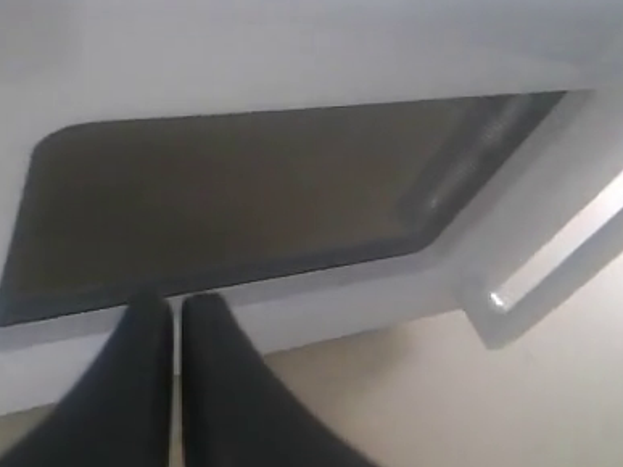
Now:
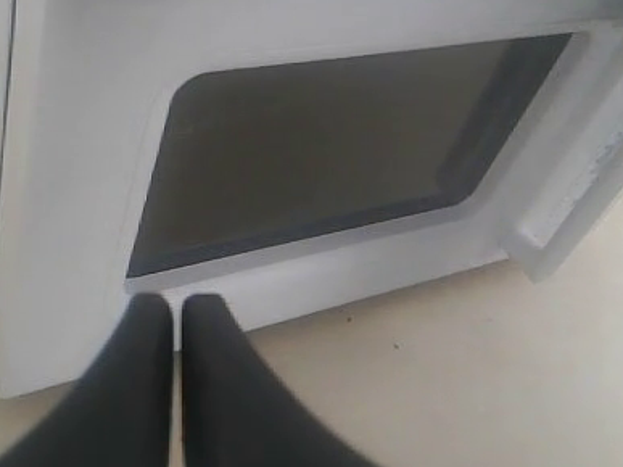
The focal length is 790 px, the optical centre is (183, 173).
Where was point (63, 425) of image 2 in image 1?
on the gripper
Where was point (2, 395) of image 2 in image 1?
out of view
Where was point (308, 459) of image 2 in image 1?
on the gripper
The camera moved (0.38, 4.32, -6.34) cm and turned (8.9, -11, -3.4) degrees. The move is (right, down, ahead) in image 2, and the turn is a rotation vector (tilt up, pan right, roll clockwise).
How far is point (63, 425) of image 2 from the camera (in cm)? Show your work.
Same point in image 1: it moves with the camera, so can't triangulate
Depth ≈ 7.8 cm
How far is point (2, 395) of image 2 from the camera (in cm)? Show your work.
Same point in image 1: out of view, so can't triangulate
Depth ≈ 38.0 cm
